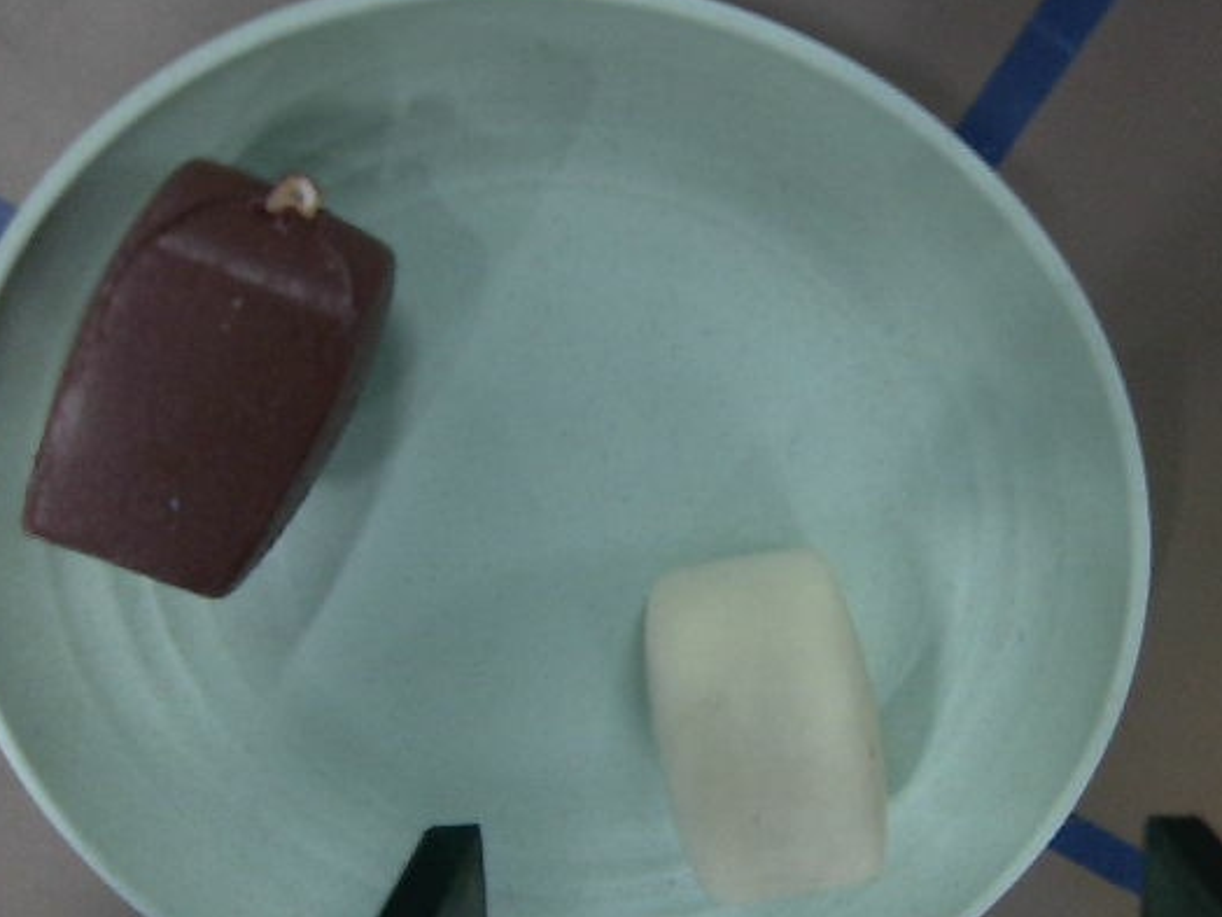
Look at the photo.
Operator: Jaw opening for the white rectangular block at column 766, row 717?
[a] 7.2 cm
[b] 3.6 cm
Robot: b
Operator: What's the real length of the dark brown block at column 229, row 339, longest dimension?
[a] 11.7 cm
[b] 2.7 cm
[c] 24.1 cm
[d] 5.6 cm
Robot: d
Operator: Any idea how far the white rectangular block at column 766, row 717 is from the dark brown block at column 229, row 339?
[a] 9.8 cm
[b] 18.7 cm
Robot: a
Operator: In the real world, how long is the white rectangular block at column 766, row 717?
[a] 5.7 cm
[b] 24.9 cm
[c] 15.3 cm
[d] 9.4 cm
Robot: a
